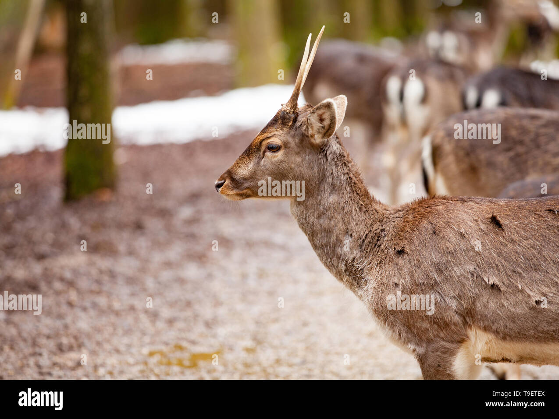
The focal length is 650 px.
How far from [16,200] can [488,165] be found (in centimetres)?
573

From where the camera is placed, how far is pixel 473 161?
5.30 meters

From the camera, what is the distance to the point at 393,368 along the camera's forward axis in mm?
4993

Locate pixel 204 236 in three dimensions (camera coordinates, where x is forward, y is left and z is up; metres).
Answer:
(7.72, 0.89, -0.33)

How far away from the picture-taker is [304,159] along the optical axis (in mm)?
3789

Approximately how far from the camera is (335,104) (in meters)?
3.52

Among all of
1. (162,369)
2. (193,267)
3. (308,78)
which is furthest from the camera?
(308,78)

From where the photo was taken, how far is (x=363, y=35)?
17.0m

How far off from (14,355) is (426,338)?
3.19 m

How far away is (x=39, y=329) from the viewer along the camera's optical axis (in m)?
5.35

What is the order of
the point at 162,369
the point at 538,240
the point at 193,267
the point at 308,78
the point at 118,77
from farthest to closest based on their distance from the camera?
the point at 118,77
the point at 308,78
the point at 193,267
the point at 162,369
the point at 538,240

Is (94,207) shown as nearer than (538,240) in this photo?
No

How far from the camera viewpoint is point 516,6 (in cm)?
1213

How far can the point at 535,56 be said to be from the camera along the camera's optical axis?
12274mm

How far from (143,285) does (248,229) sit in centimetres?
202

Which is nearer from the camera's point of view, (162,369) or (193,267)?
(162,369)

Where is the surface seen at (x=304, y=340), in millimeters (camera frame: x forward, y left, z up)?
(5472, -211, -1109)

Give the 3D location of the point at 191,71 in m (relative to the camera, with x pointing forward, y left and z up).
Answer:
(17.68, 2.40, 3.77)

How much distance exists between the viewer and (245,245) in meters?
7.59

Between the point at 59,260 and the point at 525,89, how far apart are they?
17.0 feet

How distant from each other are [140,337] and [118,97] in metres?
10.1

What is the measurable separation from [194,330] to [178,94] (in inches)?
394

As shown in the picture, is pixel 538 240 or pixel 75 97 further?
pixel 75 97
